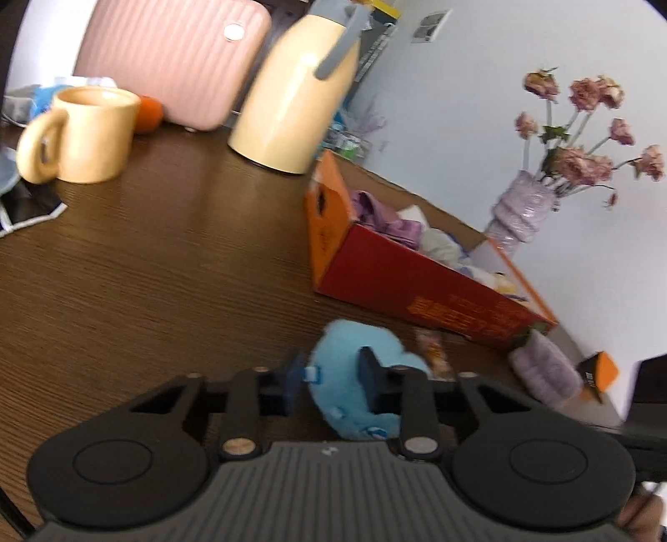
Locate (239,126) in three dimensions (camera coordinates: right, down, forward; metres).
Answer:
(-0.141, -0.233, 0.425)

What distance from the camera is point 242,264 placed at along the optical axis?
0.244 m

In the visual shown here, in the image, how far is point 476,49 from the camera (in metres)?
1.221

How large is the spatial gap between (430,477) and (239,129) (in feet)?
1.607

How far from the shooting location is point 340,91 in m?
0.410

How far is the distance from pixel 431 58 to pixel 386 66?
746mm

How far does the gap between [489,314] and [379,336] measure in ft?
0.645

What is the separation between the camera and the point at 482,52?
1172 millimetres

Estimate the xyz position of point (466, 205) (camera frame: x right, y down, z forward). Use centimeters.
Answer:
(54.9, -29.8, 116.8)

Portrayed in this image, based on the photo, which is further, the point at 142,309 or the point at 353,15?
the point at 353,15

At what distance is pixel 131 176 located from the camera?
0.851 ft

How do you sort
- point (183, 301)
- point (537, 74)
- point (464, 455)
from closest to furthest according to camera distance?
point (464, 455), point (183, 301), point (537, 74)

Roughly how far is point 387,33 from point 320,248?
3.118 meters

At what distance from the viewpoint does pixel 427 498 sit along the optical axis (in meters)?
0.042

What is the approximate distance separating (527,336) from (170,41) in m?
0.637

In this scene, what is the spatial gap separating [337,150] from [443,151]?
851mm

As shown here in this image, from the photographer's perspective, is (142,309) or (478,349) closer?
(142,309)

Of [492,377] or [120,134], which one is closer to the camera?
[120,134]

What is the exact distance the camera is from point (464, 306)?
28.5cm

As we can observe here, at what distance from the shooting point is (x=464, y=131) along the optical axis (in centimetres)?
125.5

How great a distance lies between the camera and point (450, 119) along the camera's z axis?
136.2 cm

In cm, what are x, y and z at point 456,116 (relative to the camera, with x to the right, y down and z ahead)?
(62.4, -81.1, 131.9)

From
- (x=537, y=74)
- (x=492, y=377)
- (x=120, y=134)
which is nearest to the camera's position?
(x=120, y=134)
